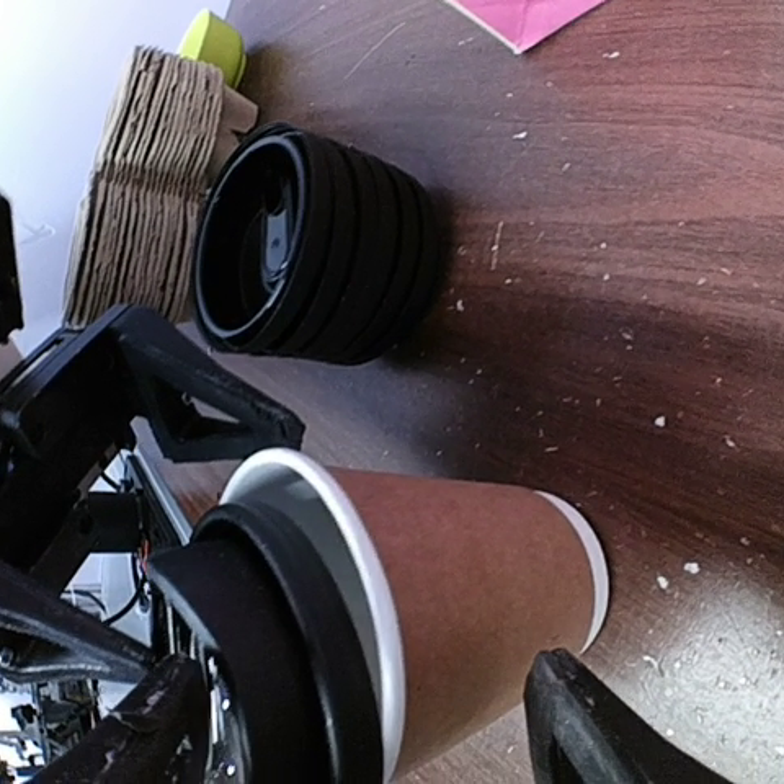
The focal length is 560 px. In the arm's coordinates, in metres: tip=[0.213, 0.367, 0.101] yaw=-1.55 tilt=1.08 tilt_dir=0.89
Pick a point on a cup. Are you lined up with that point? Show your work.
Cup: at (464, 579)
Spot straight below the gripper: (366, 686)
Error right in the picture ≈ 0.003 m
Error up in the picture ≈ 0.019 m
Picture right, in the arm's axes = (cos(yaw), sin(yaw)) = (cos(-1.55), sin(-1.55)) = (0.021, -1.000)
Picture up, in the arm's axes = (-sin(yaw), cos(yaw)) = (1.000, 0.021)
Move = error right · picture right + error up · picture up = 0.003 · (0.021, -1.000) + 0.019 · (1.000, 0.021) = (0.019, -0.003) m
Goal = tip + move = (0.213, 0.367) + (0.019, -0.003) = (0.232, 0.364) m
Length of the move = √(0.019² + (-0.003)²) = 0.019 m
Lined up (within 0.02 m)? 0.019 < 0.02, so yes
